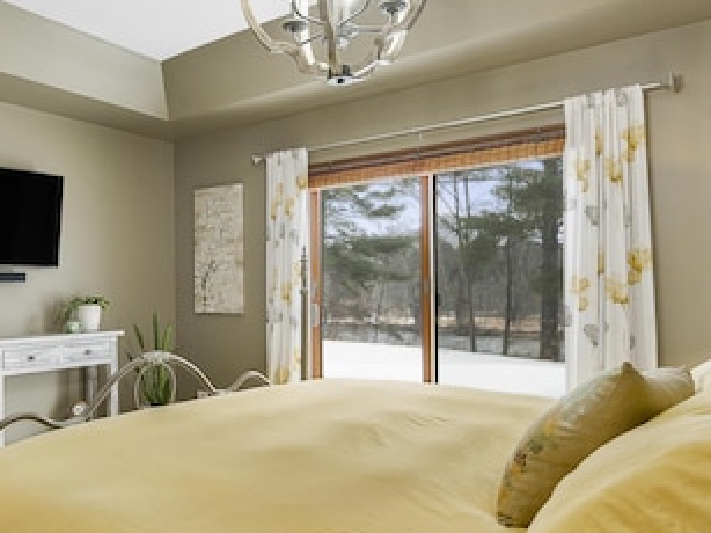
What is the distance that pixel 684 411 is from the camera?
3.92 feet

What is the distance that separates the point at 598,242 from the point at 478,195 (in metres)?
0.90

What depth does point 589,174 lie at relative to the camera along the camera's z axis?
3785mm

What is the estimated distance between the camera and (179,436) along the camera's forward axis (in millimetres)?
1806

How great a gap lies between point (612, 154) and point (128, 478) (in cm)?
315

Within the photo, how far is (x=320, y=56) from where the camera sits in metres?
4.21

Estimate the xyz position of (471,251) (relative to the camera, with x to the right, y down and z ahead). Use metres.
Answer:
(0.71, -0.09, 4.37)

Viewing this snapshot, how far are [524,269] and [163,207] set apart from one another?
9.84 ft

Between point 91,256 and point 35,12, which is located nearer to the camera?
point 35,12

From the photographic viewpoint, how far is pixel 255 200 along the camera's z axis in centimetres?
512

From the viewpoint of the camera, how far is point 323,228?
5001 mm

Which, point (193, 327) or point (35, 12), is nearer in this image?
point (35, 12)

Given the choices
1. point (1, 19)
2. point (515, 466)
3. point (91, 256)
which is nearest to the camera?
point (515, 466)

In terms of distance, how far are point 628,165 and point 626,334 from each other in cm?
88

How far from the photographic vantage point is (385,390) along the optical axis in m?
2.58

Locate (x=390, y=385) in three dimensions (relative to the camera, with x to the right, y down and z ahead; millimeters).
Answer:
(127, 492, 2717)

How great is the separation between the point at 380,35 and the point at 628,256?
6.97 feet

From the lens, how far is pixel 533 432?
139 centimetres

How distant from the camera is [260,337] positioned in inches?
199

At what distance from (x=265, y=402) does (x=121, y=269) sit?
3196mm

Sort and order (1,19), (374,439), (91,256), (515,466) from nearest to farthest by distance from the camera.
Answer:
1. (515,466)
2. (374,439)
3. (1,19)
4. (91,256)

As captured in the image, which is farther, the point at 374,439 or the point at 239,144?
the point at 239,144

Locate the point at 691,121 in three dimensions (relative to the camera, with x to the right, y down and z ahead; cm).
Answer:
(167, -72, 364)
